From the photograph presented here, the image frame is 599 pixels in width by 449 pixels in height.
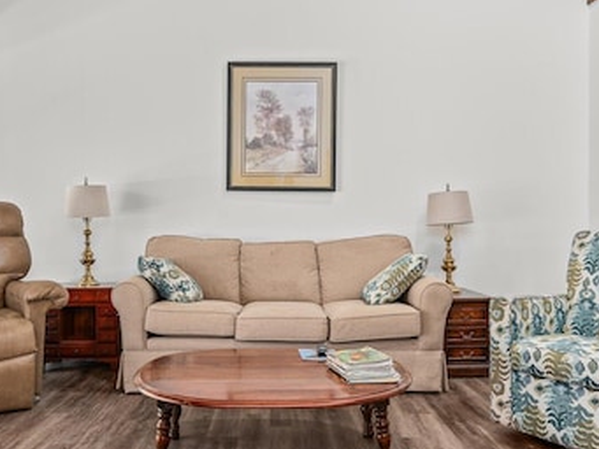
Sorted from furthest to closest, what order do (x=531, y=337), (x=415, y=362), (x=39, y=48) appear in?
(x=39, y=48) > (x=415, y=362) > (x=531, y=337)

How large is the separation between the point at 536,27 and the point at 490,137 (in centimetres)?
90

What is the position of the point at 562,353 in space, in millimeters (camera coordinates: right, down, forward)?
(1141, 559, 2596)

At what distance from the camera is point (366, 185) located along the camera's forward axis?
14.6 feet

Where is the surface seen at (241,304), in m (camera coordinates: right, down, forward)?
(-0.39, 0.54, 4.02)

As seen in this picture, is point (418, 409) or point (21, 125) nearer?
point (418, 409)

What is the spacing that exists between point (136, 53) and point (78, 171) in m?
0.98

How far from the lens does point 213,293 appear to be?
4.04 metres

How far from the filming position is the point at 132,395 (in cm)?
350

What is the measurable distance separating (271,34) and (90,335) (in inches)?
98.8

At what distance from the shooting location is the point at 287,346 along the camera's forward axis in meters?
3.45

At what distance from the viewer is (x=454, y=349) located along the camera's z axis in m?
3.86

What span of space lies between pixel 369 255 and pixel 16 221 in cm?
227

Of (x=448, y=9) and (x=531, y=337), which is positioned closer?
(x=531, y=337)

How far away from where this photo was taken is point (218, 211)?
446 cm

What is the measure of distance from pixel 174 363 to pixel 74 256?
2057 millimetres

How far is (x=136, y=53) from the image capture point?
445 cm

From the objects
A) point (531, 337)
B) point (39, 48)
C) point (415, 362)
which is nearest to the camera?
point (531, 337)

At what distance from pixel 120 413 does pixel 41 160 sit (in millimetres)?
2185

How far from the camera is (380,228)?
446 centimetres

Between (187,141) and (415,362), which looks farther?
(187,141)

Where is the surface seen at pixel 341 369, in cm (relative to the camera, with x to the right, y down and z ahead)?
(17, 60, 246)

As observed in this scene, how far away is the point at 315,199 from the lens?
445 cm
